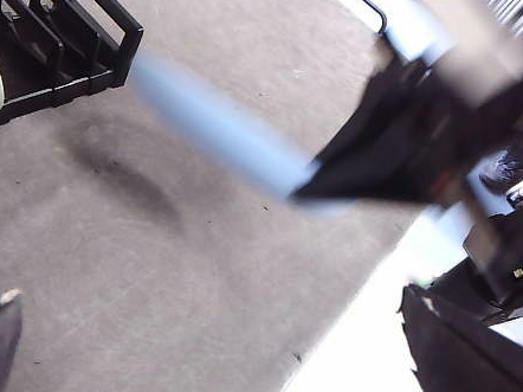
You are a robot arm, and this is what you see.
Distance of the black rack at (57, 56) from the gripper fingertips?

43.2 cm.

